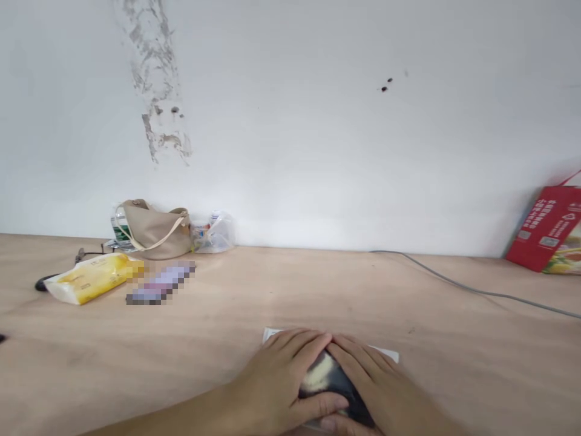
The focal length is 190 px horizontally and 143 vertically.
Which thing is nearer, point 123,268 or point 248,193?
point 123,268

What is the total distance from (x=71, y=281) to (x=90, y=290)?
44 mm

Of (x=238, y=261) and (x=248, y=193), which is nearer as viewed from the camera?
(x=238, y=261)

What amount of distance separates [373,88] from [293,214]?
3.510 ft

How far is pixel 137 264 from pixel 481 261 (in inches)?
37.84

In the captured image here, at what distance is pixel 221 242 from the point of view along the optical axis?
1.865 feet

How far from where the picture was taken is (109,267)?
16.00 inches

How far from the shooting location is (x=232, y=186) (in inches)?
33.92

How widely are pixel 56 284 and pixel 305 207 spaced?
2.686 feet

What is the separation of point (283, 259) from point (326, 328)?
27.4 centimetres

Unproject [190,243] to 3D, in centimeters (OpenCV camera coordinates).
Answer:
(-33.1, 11.4, 59.5)

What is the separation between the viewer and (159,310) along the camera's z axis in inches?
13.74

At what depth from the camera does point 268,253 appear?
0.63 metres

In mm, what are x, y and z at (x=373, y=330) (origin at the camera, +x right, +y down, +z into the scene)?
(138, 253, 340)

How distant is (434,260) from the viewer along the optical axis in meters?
0.61

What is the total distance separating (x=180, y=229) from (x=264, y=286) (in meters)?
0.39

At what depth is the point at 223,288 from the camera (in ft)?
1.40

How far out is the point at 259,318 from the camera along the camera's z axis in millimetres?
347

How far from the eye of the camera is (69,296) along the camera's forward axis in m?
0.34

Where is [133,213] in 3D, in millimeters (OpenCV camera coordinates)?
(-439, -16, 486)
